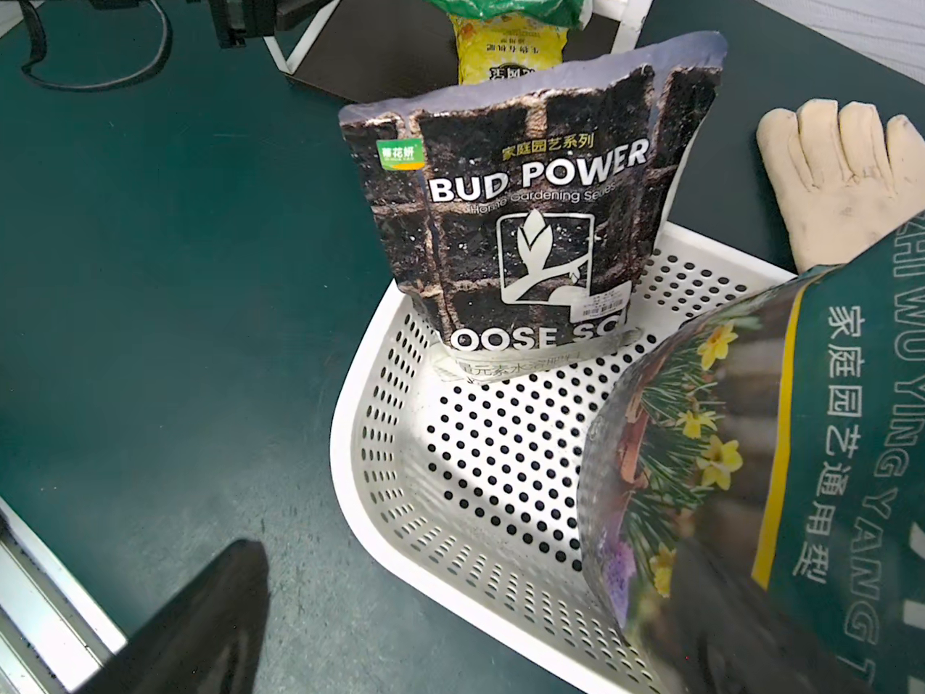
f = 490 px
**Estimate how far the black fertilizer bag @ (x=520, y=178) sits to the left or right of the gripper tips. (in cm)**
2.8 centimetres to the right.

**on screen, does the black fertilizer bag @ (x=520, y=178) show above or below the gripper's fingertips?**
Above.

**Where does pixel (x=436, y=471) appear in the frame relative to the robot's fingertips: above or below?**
Above.

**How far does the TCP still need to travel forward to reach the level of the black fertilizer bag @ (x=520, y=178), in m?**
0.170 metres.

